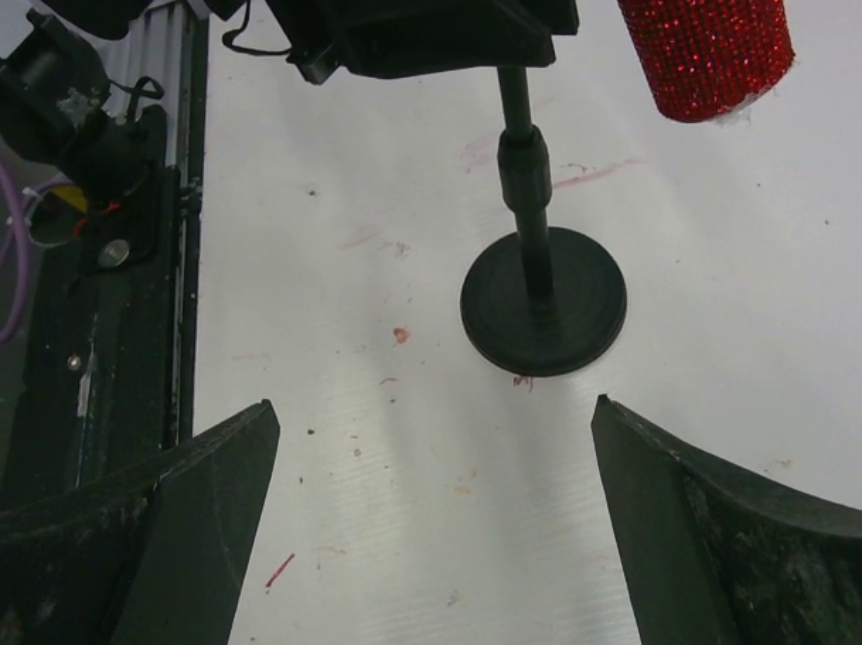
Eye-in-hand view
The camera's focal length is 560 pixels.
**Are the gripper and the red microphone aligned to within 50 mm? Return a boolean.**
False

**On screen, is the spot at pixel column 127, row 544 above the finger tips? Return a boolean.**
False.

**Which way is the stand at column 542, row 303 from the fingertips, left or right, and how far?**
Roughly 63 mm right for the stand.

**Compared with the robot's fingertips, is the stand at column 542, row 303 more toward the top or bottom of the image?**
The stand at column 542, row 303 is closer to the top edge than the robot's fingertips.

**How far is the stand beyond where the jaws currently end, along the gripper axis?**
171 mm from the fingertips.

